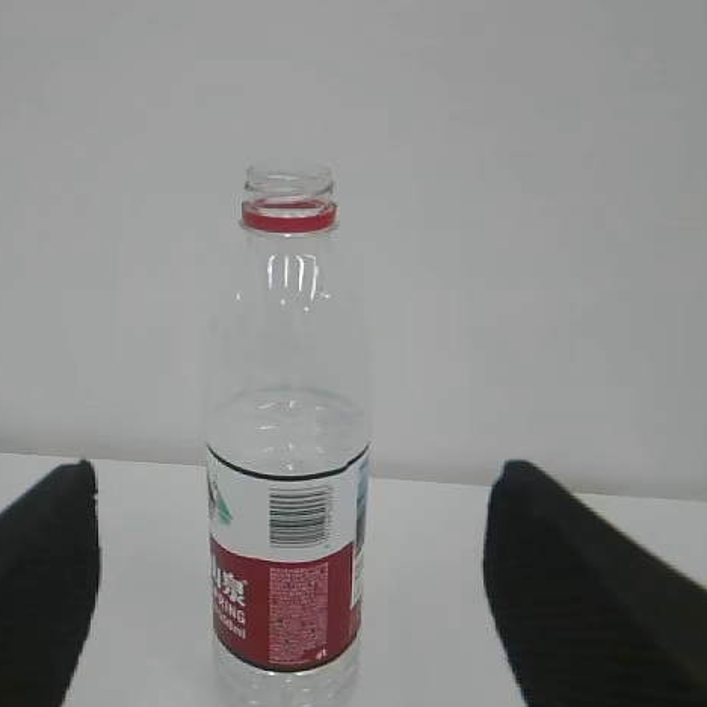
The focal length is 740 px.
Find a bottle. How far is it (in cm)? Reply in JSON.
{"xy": [286, 385], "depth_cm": 25.1}
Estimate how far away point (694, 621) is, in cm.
7.6
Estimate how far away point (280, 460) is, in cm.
25.0
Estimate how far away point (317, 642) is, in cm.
28.3
